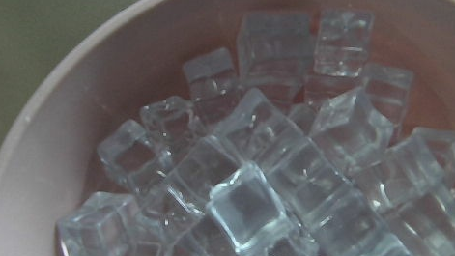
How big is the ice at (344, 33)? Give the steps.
True size ~ 2.3 cm
Endpoints: (338, 74), (348, 11)
Apparent size = sqrt((348 - 338)**2 + (74 - 11)**2) = 64 px
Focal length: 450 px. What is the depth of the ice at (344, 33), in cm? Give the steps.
Distance from the camera = focal length * true size / apparent size = 450 * 2.3 / 64 = 16.2 cm
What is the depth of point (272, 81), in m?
0.170
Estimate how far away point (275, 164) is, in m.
0.166
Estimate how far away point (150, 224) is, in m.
0.174
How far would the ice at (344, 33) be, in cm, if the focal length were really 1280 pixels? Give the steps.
Distance from the camera = focal length * true size / apparent size = 1280 * 2.3 / 64 = 46.0 cm
